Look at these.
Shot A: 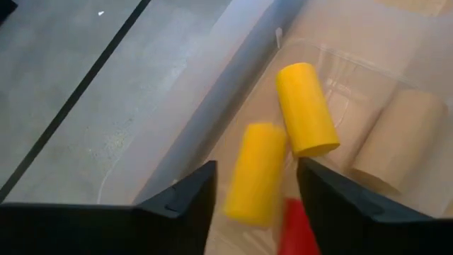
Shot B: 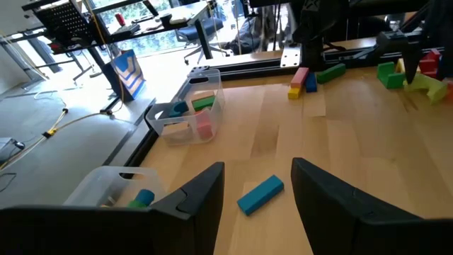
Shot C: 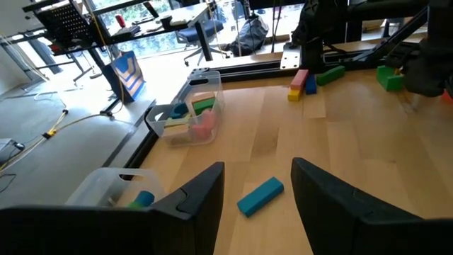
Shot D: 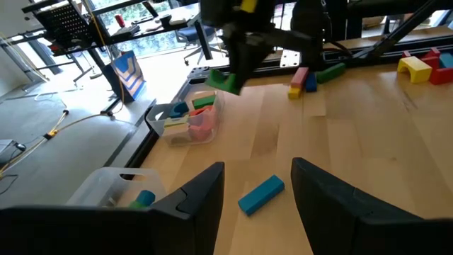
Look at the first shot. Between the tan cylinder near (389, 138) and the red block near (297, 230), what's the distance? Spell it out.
eight centimetres
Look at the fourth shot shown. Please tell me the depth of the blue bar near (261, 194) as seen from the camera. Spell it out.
thirty-five centimetres
